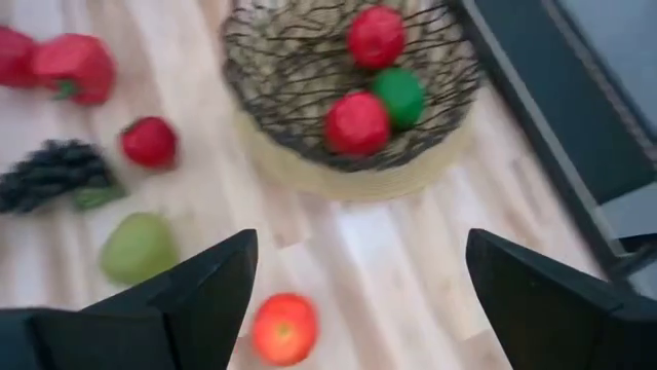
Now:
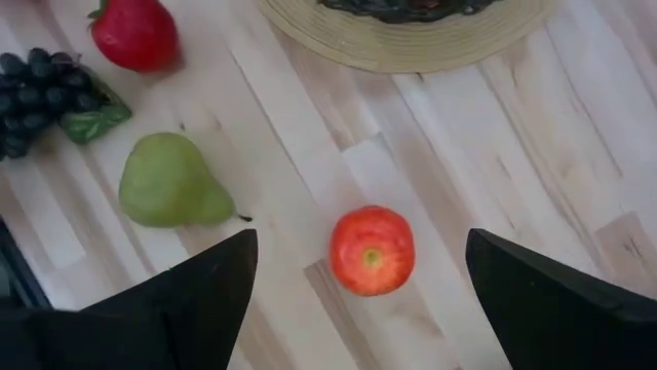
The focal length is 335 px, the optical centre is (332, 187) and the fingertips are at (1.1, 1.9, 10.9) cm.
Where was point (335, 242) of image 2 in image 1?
[259, 315]
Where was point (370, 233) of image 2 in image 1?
[287, 312]
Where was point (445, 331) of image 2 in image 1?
out of view
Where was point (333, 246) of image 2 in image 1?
[257, 317]
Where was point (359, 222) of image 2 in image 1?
[280, 302]
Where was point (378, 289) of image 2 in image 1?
[283, 357]
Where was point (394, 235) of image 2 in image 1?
[305, 316]
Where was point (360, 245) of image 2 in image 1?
[278, 319]
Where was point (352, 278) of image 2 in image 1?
[266, 345]
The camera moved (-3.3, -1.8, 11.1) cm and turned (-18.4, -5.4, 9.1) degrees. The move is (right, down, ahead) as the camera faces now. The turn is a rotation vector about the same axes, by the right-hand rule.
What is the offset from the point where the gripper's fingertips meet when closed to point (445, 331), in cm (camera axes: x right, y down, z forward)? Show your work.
Match in image 1: out of view, so can't triangulate
Depth ≈ 32.1 cm
Right of the camera = (x - centre x) × depth / focal length = (445 - 332) × 32.1 / 335 = 10.8 cm
Down from the camera = (y - centre y) × depth / focal length = (331 - 187) × 32.1 / 335 = 13.8 cm
Offset = (right, down, depth) - fingertips = (10.8, 13.8, 32.1) - (1.1, 1.9, 10.9) = (9.7, 11.9, 21.2) cm
If I closed now, would that point be between the fingertips? no
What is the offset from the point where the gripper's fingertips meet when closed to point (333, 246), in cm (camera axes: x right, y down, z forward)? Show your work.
Match in image 1: (257, 317)
Lens distortion: small, but there's too little parallax to triangulate reliably
Depth ≈ 27.4 cm
Right of the camera = (x - centre x) × depth / focal length = (333 - 332) × 27.4 / 335 = 0.1 cm
Down from the camera = (y - centre y) × depth / focal length = (246 - 187) × 27.4 / 335 = 4.8 cm
Offset = (right, down, depth) - fingertips = (0.1, 4.8, 27.4) - (1.1, 1.9, 10.9) = (-1.0, 2.9, 16.5) cm
If I closed now, would that point be between the fingertips? no
